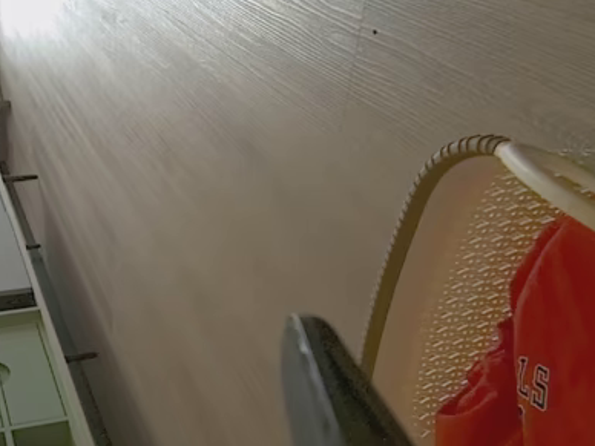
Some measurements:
**State how much farther from the camera point (x=13, y=74) is than point (x=342, y=192). Use a full sentence.**
Along the viewing axis, point (x=13, y=74) lies beyond point (x=342, y=192) by 2.20 meters.

**Which object has the greater depth, point (x=63, y=265) or point (x=98, y=5)? Use a full sentence.**
Given point (x=63, y=265) and point (x=98, y=5), the farther one from the lens is point (x=63, y=265).

**Would point (x=223, y=158) be more than 2.1 meters from the camera in this shot?**
no

